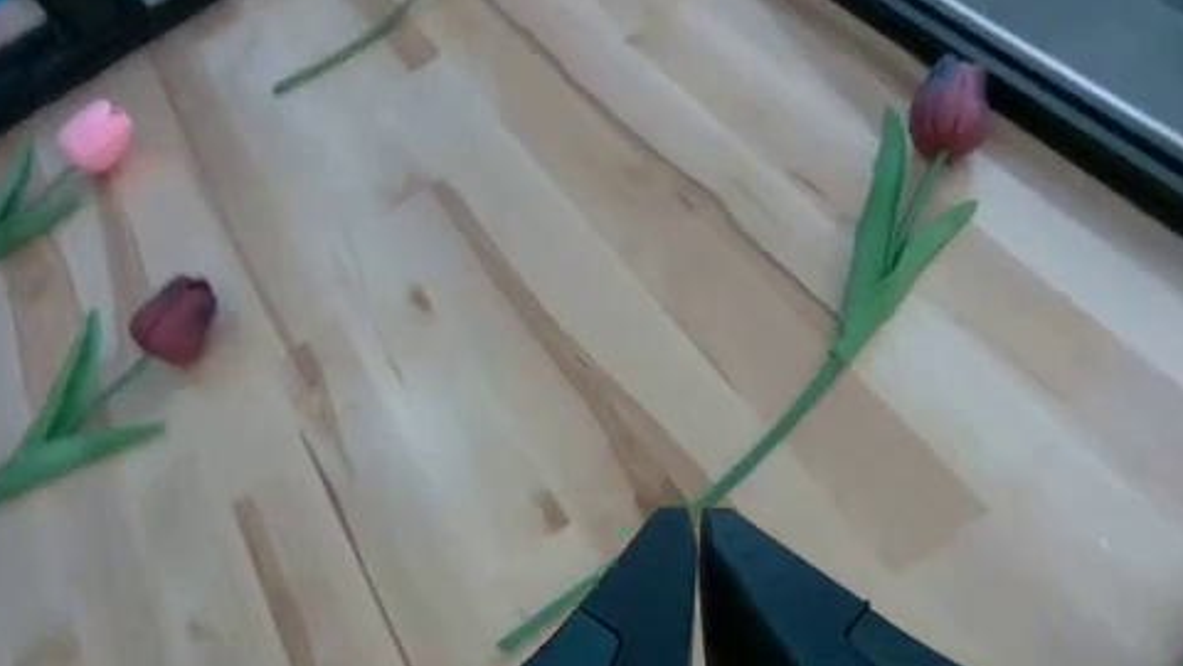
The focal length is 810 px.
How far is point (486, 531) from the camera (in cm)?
34.0
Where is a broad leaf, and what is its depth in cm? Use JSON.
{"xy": [55, 457], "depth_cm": 41.1}
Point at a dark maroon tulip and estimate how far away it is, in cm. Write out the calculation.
Position in the image: (171, 324)
Edges: (157, 355), (195, 280)
Apparent span = √((195 − 157)² + (355 − 280)²) = 84 px
Actual span ≈ 4.3 cm
Depth = focal length × actual span ÷ apparent span = 810 × 4.3 ÷ 84 = 41.5 cm
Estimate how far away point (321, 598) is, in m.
0.344
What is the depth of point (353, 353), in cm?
40.4
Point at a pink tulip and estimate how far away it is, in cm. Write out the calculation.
Position in the image: (99, 131)
Edges: (72, 163), (124, 111)
Apparent span = √((124 − 72)² + (163 − 111)²) = 74 px
Actual span ≈ 4.7 cm
Depth = focal length × actual span ÷ apparent span = 810 × 4.7 ÷ 74 = 51.4 cm
